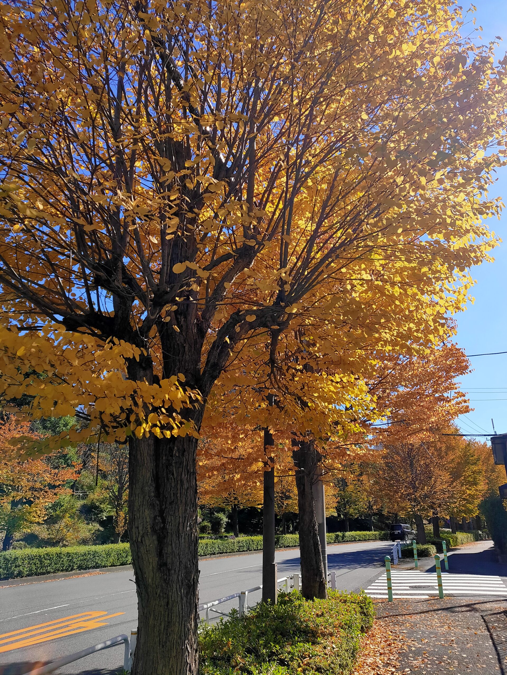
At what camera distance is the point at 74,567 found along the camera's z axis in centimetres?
2000

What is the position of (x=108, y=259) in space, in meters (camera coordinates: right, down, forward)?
(-1.29, -0.69, 3.97)

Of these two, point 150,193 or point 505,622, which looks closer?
point 150,193

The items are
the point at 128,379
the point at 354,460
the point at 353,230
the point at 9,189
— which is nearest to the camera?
the point at 9,189

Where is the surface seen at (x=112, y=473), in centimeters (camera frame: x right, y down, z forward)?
(-874, 845, 2773)

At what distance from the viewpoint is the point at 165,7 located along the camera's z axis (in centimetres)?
357

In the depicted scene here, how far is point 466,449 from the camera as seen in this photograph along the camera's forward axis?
30938 mm

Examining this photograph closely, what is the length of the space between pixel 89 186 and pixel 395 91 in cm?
298

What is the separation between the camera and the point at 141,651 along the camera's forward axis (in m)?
3.41

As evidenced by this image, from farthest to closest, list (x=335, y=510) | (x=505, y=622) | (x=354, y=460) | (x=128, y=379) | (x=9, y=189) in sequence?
(x=335, y=510)
(x=354, y=460)
(x=505, y=622)
(x=128, y=379)
(x=9, y=189)

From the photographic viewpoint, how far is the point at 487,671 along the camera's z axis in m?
5.73

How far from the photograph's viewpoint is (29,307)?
4.25 meters

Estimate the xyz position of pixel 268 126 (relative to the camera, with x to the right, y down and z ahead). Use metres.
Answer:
(0.16, -2.21, 4.69)

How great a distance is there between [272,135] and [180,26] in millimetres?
1423

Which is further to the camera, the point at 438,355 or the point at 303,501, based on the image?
the point at 438,355

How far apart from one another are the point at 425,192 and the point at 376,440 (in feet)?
25.5

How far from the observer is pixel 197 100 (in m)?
3.68

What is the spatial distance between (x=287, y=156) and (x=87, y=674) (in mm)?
7251

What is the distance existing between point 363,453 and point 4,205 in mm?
8669

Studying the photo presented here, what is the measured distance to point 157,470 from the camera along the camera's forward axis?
12.2 ft

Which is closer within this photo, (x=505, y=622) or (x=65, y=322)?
(x=65, y=322)

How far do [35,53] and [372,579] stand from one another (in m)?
17.3

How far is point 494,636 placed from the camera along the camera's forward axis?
7.24 m
